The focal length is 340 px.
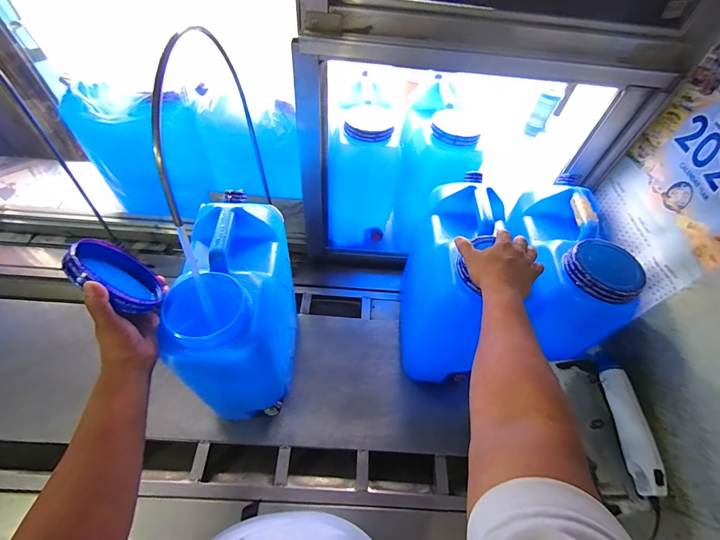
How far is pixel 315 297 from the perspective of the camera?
3.202ft

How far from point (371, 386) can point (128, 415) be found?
541mm

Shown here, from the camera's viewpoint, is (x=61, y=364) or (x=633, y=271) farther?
(x=61, y=364)

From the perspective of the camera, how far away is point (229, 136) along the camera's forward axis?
2.854 feet

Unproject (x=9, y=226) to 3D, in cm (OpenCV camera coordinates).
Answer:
(-100.8, -12.5, 98.7)

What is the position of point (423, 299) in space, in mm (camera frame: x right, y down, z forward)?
(128, 59, 690)

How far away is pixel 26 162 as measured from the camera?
113.6cm

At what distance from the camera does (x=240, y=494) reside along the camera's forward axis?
69.1 centimetres

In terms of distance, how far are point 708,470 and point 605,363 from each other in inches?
7.12

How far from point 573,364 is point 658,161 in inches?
16.10

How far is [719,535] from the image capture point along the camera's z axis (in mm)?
456

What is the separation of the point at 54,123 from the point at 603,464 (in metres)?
1.732

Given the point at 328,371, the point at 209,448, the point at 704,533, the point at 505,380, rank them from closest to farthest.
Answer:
the point at 505,380, the point at 704,533, the point at 209,448, the point at 328,371

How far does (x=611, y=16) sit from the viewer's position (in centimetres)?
60.1

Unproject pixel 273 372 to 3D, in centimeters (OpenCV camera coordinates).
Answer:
(-14.6, 17.3, 58.0)

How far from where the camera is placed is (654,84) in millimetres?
598

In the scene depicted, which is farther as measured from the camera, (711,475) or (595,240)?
(595,240)

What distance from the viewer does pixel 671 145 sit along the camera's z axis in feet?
2.013

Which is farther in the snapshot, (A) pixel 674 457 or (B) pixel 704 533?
(A) pixel 674 457

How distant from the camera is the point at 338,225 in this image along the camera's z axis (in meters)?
1.011

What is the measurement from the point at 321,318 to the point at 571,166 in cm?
69.9

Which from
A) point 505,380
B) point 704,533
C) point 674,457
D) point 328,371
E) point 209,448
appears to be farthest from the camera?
point 328,371

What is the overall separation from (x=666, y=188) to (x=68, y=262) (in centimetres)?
92.5
